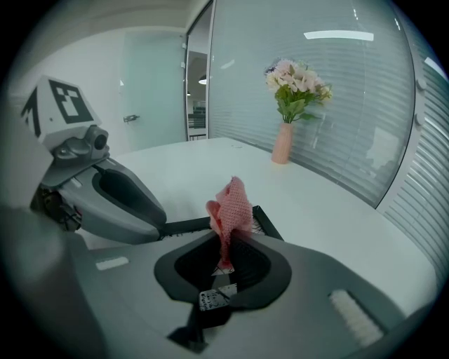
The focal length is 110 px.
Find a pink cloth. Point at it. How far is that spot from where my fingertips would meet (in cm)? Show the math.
Where the fingertips would meet: at (218, 227), depth ≈ 10.7 cm
Pink cloth: at (231, 212), depth ≈ 10.3 cm
Forward = object depth - fingertip depth = 10.3 - 10.7 = -0.4 cm
Right of the fingertips ≈ 1.4 cm
Down from the fingertips ≈ -1.8 cm
Distance = √(forward² + right² + down²) = √((-0.4)² + 1.4² + (-1.8)²) = 2.3 cm
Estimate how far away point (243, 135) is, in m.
0.555
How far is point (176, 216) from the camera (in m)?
0.142
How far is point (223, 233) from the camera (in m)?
0.098
